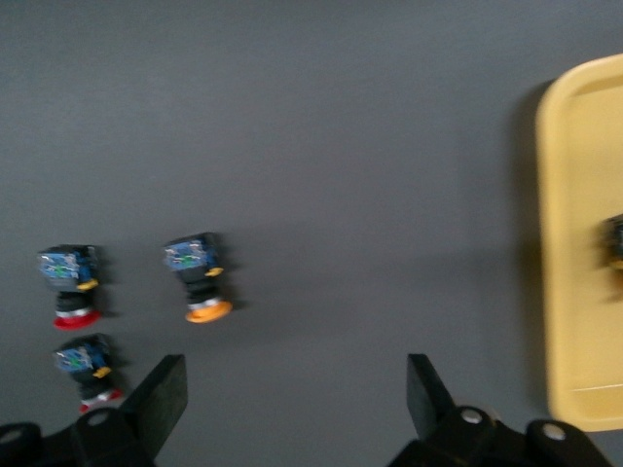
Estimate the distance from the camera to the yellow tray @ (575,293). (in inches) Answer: 13.5 inches
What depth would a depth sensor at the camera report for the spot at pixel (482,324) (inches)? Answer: 14.3 inches
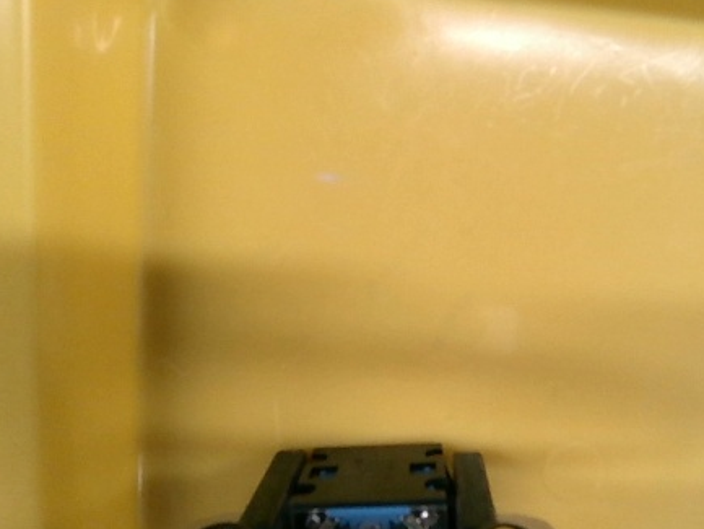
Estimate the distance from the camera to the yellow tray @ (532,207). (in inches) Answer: 5.7 inches
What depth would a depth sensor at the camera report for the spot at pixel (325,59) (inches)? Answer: 5.5 inches
